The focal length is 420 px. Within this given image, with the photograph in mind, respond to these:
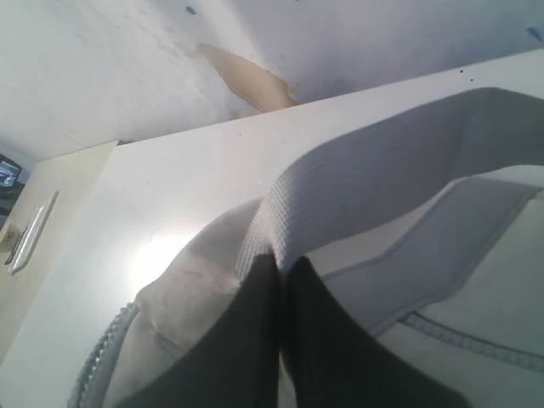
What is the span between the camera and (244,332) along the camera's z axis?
79mm

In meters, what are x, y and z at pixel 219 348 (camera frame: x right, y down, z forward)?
(-0.009, 0.029, 0.074)

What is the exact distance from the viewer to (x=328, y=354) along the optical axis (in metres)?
0.07

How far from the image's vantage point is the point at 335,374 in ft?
0.21

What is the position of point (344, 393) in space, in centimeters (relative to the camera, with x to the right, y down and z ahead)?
(1.0, 2.9, 5.8)

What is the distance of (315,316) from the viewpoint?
3.30 inches

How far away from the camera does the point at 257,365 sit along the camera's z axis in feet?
0.22

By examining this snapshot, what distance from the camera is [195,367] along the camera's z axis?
68 millimetres

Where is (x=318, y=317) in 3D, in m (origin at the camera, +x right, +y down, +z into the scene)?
(0.009, 0.026, 0.083)

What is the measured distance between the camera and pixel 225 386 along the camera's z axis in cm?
6.2

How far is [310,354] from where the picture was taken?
0.07m

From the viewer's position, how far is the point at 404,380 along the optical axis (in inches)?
2.41

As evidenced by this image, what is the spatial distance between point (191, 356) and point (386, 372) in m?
0.03
